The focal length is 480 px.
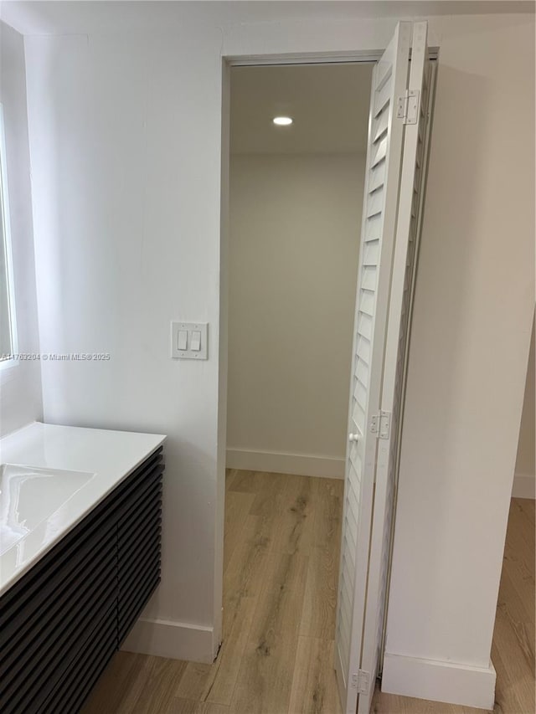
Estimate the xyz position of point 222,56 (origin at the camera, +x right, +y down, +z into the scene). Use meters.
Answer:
(-0.14, -0.93, 1.49)

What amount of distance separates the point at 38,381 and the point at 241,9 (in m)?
1.40

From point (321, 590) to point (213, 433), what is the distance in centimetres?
112

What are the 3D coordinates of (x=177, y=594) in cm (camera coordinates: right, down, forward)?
(-35, 92, 185)

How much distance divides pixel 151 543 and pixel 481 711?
1.30m

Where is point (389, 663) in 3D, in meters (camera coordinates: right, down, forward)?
(0.44, 1.11, 1.74)

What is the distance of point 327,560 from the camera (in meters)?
2.52

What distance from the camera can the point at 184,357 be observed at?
1.68 metres

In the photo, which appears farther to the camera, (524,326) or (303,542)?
(303,542)

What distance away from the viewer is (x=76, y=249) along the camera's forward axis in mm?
1684

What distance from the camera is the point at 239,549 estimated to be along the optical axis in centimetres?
258

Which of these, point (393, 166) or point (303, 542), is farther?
point (303, 542)

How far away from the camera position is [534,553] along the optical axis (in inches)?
104

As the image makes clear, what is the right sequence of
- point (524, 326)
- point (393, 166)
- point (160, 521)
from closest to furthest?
1. point (393, 166)
2. point (524, 326)
3. point (160, 521)

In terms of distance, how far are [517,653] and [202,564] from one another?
1321mm

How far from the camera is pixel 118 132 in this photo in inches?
62.6

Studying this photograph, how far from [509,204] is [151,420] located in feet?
4.50

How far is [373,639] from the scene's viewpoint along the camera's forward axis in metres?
1.51

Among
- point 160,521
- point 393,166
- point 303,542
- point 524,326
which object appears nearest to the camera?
point 393,166

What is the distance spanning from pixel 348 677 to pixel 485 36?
198cm

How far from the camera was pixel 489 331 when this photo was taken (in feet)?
4.91

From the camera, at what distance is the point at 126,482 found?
57.1 inches

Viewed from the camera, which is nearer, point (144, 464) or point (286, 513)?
point (144, 464)
